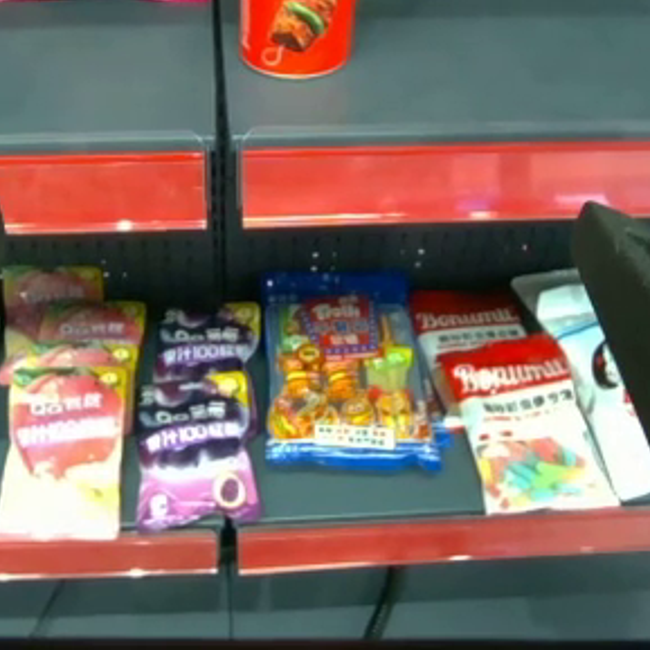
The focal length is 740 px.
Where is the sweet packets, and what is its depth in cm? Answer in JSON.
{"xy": [351, 369], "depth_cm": 73.3}
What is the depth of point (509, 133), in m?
0.37
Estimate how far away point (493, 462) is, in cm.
68.7
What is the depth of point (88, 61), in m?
0.44
